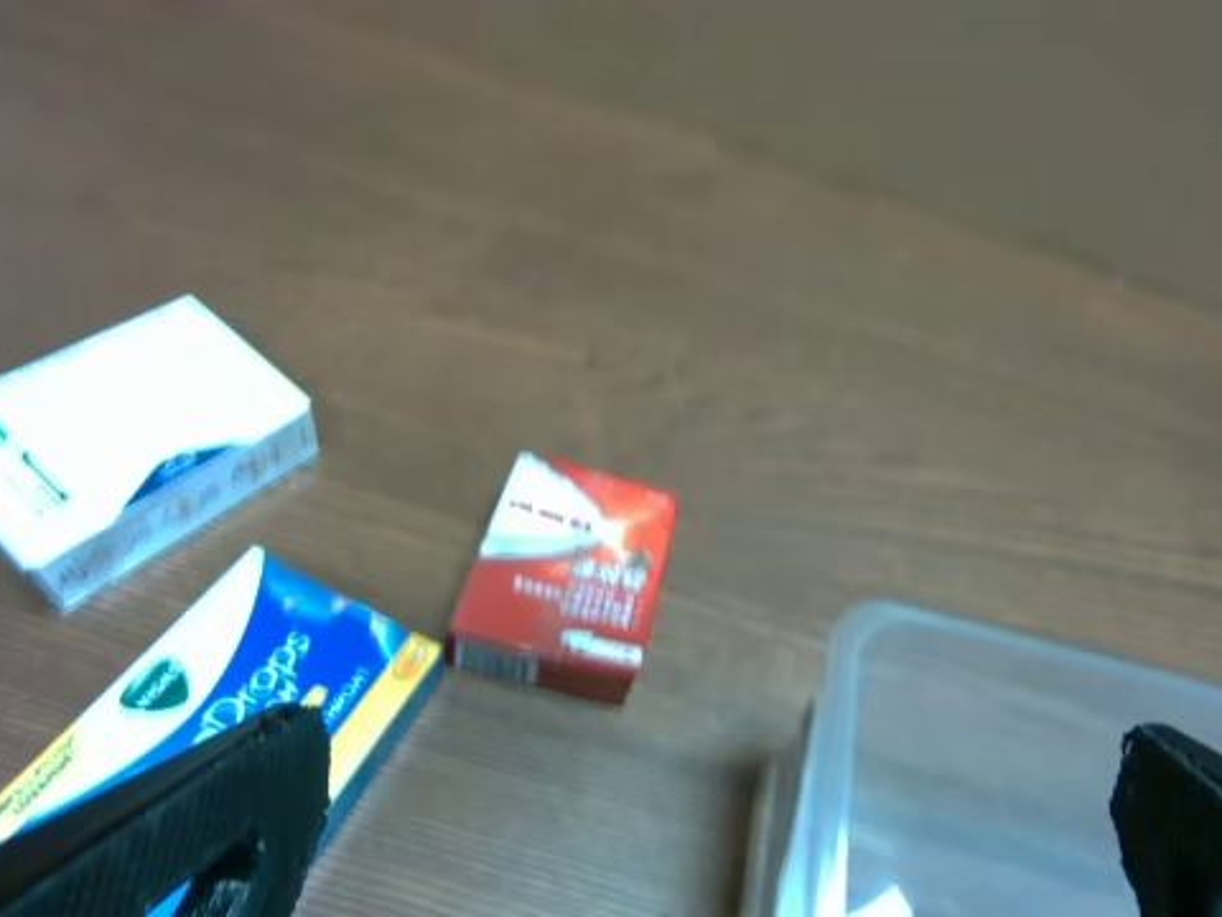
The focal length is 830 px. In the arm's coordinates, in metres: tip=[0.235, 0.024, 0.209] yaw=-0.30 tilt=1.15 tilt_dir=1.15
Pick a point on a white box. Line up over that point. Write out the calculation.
White box: pixel (95, 449)
Going straight down, the gripper lands: below the picture
Error right in the picture: about -0.184 m
Error up in the picture: about 0.154 m
Picture right, in the arm's axes = (cos(yaw), sin(yaw)) = (cos(-0.30), sin(-0.30)) = (0.955, -0.296)
Picture up, in the arm's axes = (-sin(yaw), cos(yaw)) = (0.296, 0.955)
Move = error right * picture right + error up * picture up = -0.184 * (0.955, -0.296) + 0.154 * (0.296, 0.955) = (-0.130, 0.202) m
Goal = tip + move = (0.235, 0.024) + (-0.130, 0.202) = (0.105, 0.226) m
Length of the move = sqrt((-0.130)^2 + 0.202^2) = 0.240 m
Lined up before the move (within 0.02 m)? 0.240 >= 0.02, so no
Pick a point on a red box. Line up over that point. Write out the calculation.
Red box: pixel (558, 597)
Going straight down, the gripper lands: below the picture
Error right in the picture: about -0.011 m
Error up in the picture: about 0.123 m
Picture right, in the arm's axes = (cos(yaw), sin(yaw)) = (cos(-0.30), sin(-0.30)) = (0.955, -0.296)
Picture up, in the arm's axes = (-sin(yaw), cos(yaw)) = (0.296, 0.955)
Move = error right * picture right + error up * picture up = -0.011 * (0.955, -0.296) + 0.123 * (0.296, 0.955) = (0.026, 0.121) m
Goal = tip + move = (0.235, 0.024) + (0.026, 0.121) = (0.261, 0.145) m
Length of the move = sqrt(0.026^2 + 0.121^2) = 0.124 m
Lined up before the move (within 0.02 m)? 0.124 >= 0.02, so no
